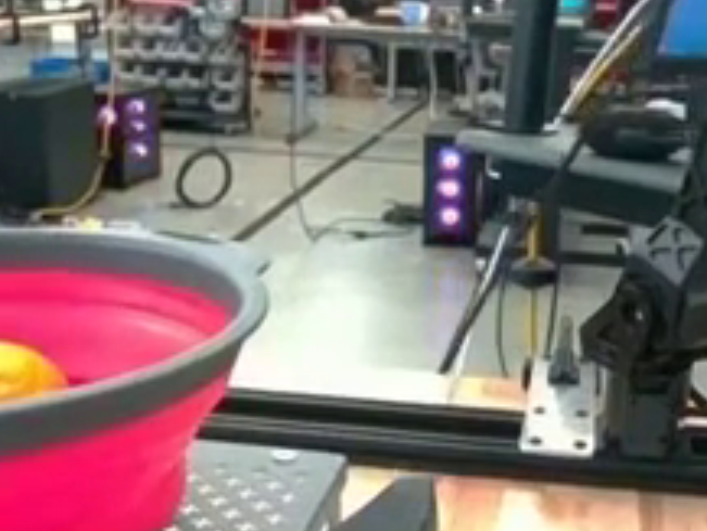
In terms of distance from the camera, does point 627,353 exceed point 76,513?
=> yes
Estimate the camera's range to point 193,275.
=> 40.8cm
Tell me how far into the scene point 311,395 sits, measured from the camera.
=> 78.5cm
